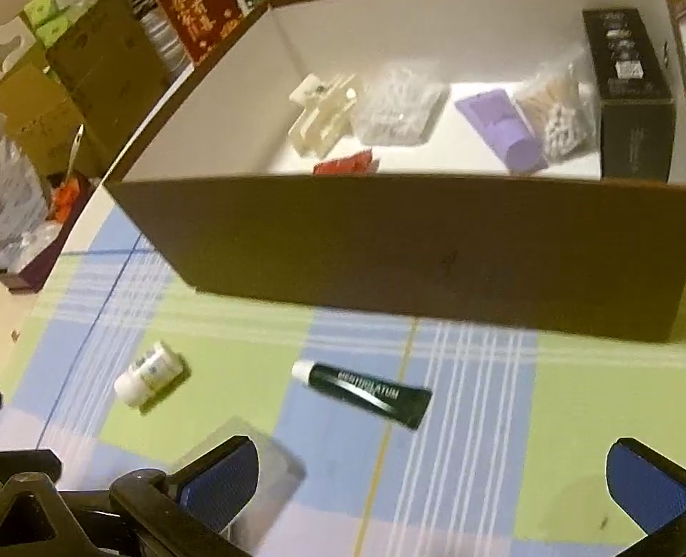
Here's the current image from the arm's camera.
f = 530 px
(1) Let me know the depth of the black carton at x=635, y=99. Answer in mm. Format: JSON
Solution: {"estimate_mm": 258}
(2) Tell me the distance from the viewpoint to the point at x=554, y=536. Answer in mm. Format: JSON
Solution: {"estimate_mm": 215}
(3) Which is more close to camera, the dark green tube at x=362, y=391 or the point at x=209, y=480? Format: JSON
Solution: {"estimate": "point at x=209, y=480"}
(4) Tell me if the white pill bottle at x=147, y=377 is farther away than the brown box at x=420, y=247. Format: JSON
Solution: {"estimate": true}
(5) Tell me how far into the scene the point at x=393, y=37 sits, measured from the camera. Answer in mm. Format: JSON
Solution: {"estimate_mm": 432}
